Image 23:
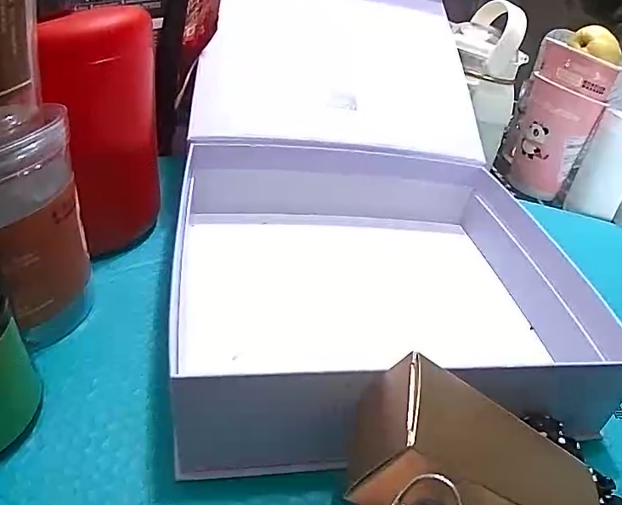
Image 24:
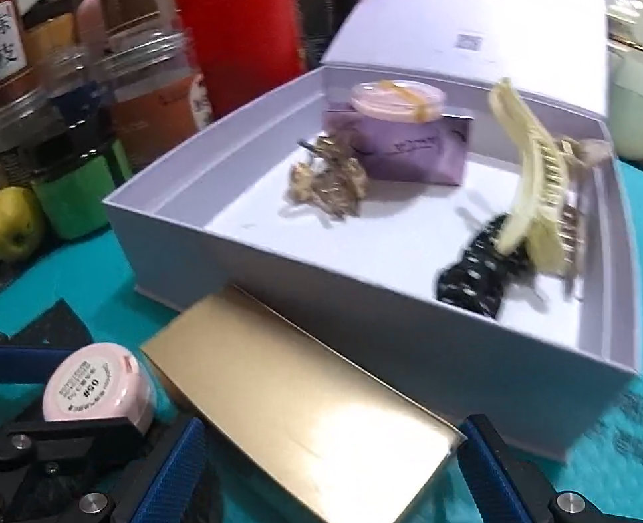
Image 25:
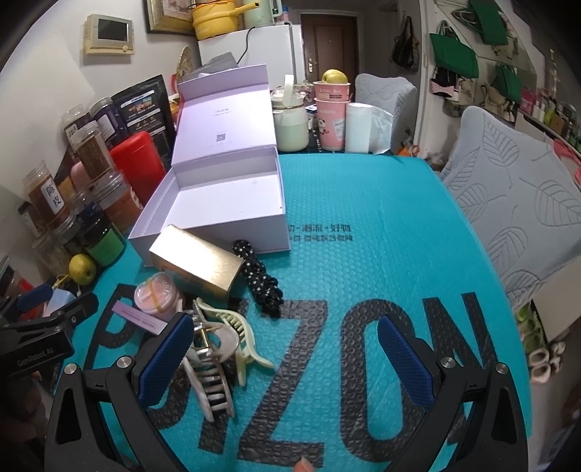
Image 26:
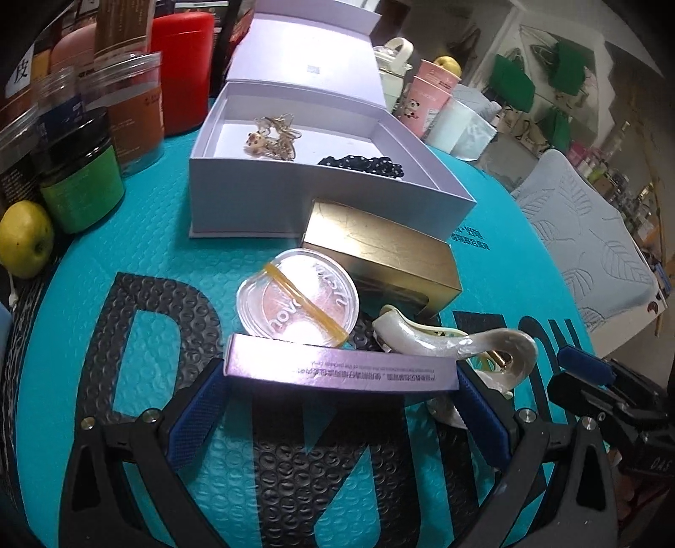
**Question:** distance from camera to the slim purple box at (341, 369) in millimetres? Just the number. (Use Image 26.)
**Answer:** 81

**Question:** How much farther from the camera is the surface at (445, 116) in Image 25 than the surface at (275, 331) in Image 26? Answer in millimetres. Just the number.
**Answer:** 1272

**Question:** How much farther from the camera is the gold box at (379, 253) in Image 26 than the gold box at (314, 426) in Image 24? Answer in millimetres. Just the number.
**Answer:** 33

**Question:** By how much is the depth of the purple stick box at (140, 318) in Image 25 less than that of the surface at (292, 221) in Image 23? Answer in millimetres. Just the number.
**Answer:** 201

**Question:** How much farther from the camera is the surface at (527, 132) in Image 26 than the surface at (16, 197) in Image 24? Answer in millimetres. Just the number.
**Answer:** 1331

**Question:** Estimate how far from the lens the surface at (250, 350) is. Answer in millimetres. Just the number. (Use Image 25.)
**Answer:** 184

